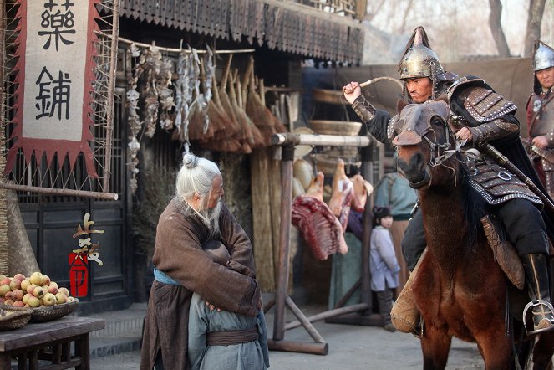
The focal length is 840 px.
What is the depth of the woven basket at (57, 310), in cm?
577.7
